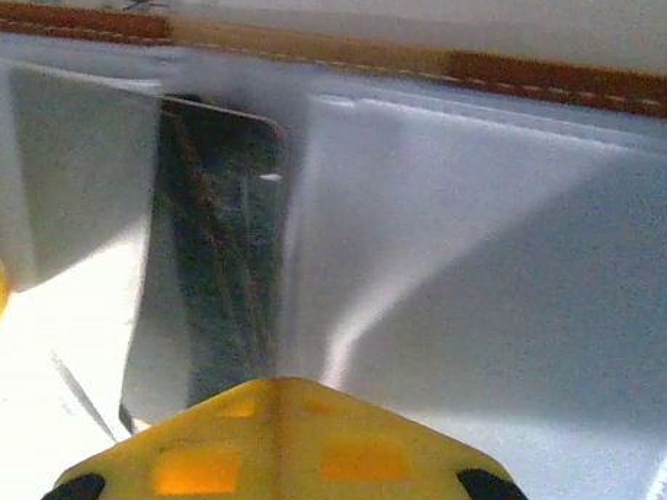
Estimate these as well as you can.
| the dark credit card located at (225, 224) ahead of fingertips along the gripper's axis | 0.7 inches. |
